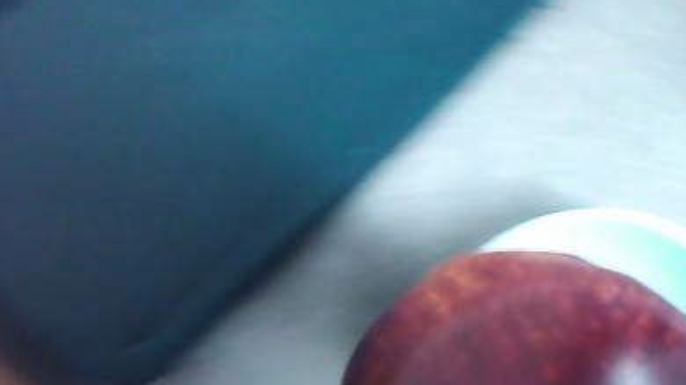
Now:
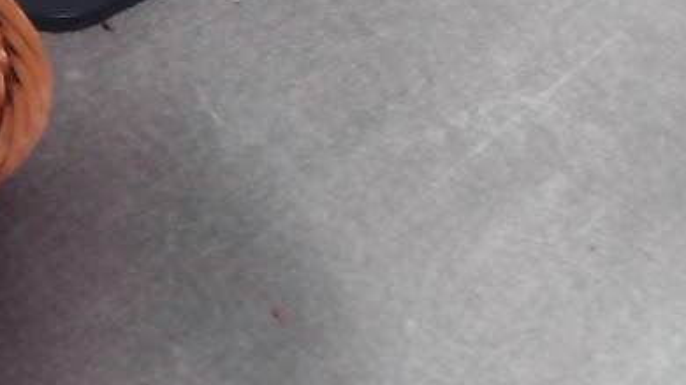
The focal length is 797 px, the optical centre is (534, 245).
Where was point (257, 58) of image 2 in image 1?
[320, 360]
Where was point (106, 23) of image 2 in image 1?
[182, 365]
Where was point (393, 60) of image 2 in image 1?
hidden
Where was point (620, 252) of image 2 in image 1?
out of view
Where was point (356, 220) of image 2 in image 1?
out of view
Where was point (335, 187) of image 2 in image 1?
out of view
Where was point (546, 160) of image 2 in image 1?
out of view
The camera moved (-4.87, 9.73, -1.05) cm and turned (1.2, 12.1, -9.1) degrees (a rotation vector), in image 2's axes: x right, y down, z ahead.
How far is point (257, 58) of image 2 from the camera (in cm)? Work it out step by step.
Match in image 1: (320, 360)
Lens distortion: small
Without the rotation = (320, 360) rotated by (-1.2, -12.1, 9.1) degrees = (106, 335)
Parallax in y = 335 - 58 = 277 px
Pixels from centre = 335 - 245 = 90 px
Depth = (focal length * move down - pixels from centre * move ahead) / parallax = (797 * 9.73 - 90 * (-1.05)) / 277 = (7754.81 - (-94.5)) / 277 = 7849.31 / 277 = 28.3 cm
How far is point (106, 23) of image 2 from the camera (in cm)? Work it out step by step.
Match in image 1: (182, 365)
Lens distortion: small
Without the rotation = (182, 365) rotated by (-1.2, -12.1, 9.1) degrees = (-63, 320)
Parallax in y = 320 - 23 = 297 px
Pixels from centre = 320 - 245 = 75 px
Depth = (focal length * move down - pixels from centre * move ahead) / parallax = (797 * 9.73 - 75 * (-1.05)) / 297 = (7754.81 - (-78.75)) / 297 = 7833.56 / 297 = 26.4 cm
